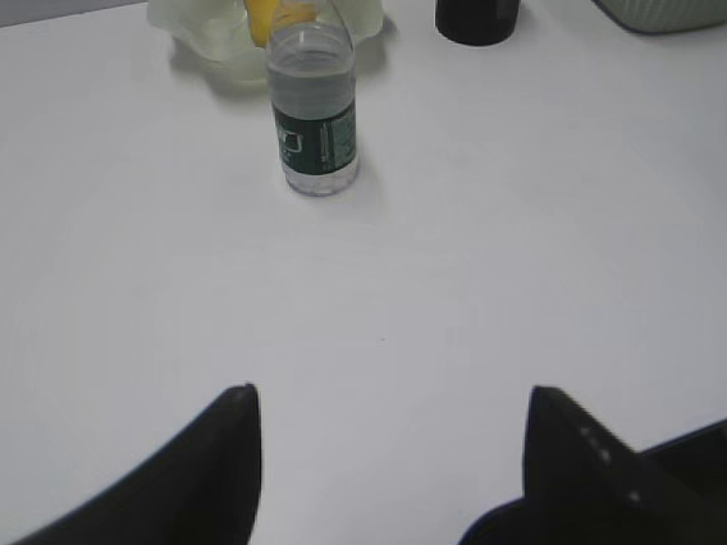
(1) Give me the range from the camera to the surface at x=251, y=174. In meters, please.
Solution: 0.489 m
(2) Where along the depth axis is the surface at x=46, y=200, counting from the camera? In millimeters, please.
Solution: 476 mm
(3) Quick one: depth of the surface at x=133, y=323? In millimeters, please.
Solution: 411 mm
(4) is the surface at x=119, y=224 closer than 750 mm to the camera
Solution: Yes
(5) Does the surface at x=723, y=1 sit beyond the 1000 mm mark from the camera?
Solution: No
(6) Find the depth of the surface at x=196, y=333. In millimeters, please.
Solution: 406 mm
